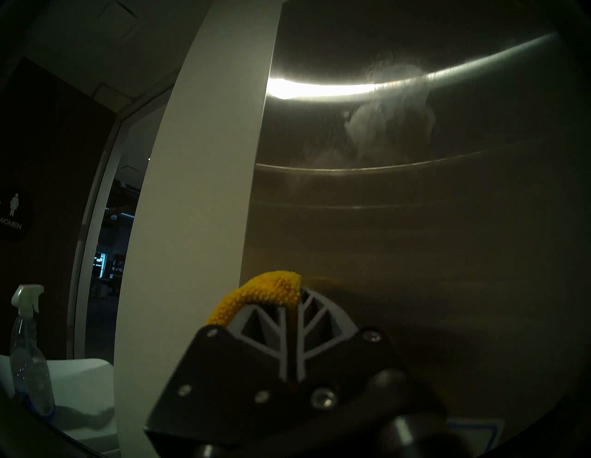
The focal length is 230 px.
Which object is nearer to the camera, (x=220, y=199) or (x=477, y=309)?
(x=477, y=309)

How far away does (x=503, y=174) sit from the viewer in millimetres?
93

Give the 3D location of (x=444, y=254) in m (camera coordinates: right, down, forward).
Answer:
(0.072, 0.013, 0.099)

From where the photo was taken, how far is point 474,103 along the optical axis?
10.7cm

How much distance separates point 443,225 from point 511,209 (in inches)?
1.33

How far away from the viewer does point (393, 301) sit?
10.5cm

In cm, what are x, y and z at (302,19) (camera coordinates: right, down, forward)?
(1.1, -21.2, 19.9)

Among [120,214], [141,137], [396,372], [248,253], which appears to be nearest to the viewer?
[396,372]

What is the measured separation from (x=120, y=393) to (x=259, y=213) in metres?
0.376

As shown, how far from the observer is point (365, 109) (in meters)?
0.139

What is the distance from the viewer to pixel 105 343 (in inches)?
100.72

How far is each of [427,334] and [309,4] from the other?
0.312 meters

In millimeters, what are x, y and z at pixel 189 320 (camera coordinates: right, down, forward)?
(-106, 98, 223)

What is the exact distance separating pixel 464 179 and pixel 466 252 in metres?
0.037

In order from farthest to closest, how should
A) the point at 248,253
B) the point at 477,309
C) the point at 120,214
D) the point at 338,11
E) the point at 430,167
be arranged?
the point at 120,214, the point at 338,11, the point at 248,253, the point at 430,167, the point at 477,309

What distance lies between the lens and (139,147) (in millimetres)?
2481

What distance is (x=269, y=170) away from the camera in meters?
0.164

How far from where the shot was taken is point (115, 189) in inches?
140.52

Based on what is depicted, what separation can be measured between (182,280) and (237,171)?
136mm

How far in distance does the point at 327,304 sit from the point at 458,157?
0.330ft

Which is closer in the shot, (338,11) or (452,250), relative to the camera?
(452,250)

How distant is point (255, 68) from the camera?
0.883 ft

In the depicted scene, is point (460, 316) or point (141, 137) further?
point (141, 137)
